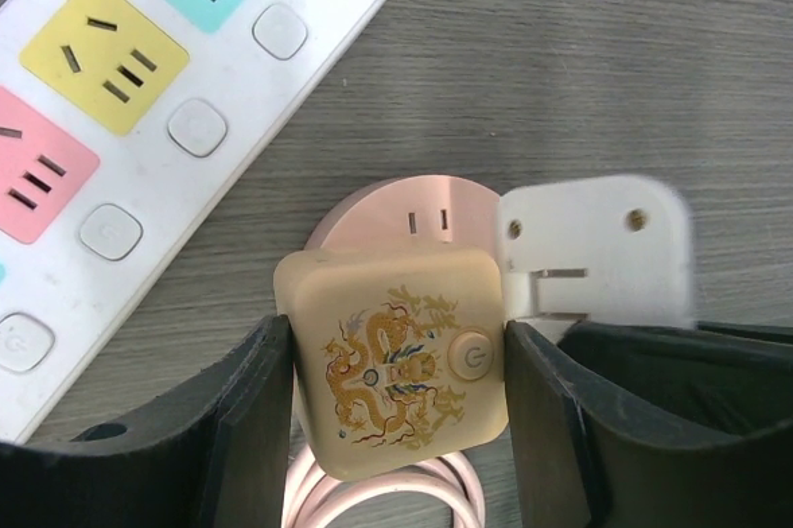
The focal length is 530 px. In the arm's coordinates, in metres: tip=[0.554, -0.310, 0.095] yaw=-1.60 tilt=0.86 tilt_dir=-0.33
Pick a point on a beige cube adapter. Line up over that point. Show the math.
Beige cube adapter: at (396, 323)
Spot straight below the gripper: (402, 334)
Offset right in the image: about -0.007 m
Offset up in the image: about 0.006 m
Image right, in the arm's axes = (cos(yaw), sin(yaw)) = (cos(-1.60), sin(-1.60)) = (-0.029, -1.000)
Image up, in the arm's axes = (-sin(yaw), cos(yaw)) = (1.000, -0.029)
Move = offset right * image right + offset up * image up = -0.007 * (-0.029, -1.000) + 0.006 * (1.000, -0.029) = (0.006, 0.007) m
New position = tip + move = (0.554, -0.310) + (0.006, 0.007) = (0.560, -0.303) m
Length of the move = sqrt(0.006^2 + 0.007^2) = 0.009 m
Lined up before the move (within 0.02 m)? 0.009 < 0.02, so yes
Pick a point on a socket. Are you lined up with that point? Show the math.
Socket: at (100, 54)
Spot straight below the gripper: (402, 334)
Offset right in the image: about -0.080 m
Offset up in the image: about 0.081 m
Image right, in the arm's axes = (cos(yaw), sin(yaw)) = (cos(-1.60), sin(-1.60)) = (-0.029, -1.000)
Image up, in the arm's axes = (-sin(yaw), cos(yaw)) = (1.000, -0.029)
Move = offset right * image right + offset up * image up = -0.080 * (-0.029, -1.000) + 0.081 * (1.000, -0.029) = (0.083, 0.078) m
New position = tip + move = (0.554, -0.310) + (0.083, 0.078) = (0.637, -0.232) m
Length of the move = sqrt(0.083^2 + 0.078^2) = 0.114 m
Lined up (within 0.02 m)? 0.114 >= 0.02, so no
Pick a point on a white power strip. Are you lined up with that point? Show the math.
White power strip: at (146, 68)
Spot straight below the gripper: (402, 334)
Offset right in the image: about -0.068 m
Offset up in the image: about 0.078 m
Image right, in the arm's axes = (cos(yaw), sin(yaw)) = (cos(-1.60), sin(-1.60)) = (-0.029, -1.000)
Image up, in the arm's axes = (-sin(yaw), cos(yaw)) = (1.000, -0.029)
Move = offset right * image right + offset up * image up = -0.068 * (-0.029, -1.000) + 0.078 * (1.000, -0.029) = (0.080, 0.066) m
New position = tip + move = (0.554, -0.310) + (0.080, 0.066) = (0.634, -0.244) m
Length of the move = sqrt(0.080^2 + 0.066^2) = 0.104 m
Lined up (within 0.02 m)? 0.104 >= 0.02, so no
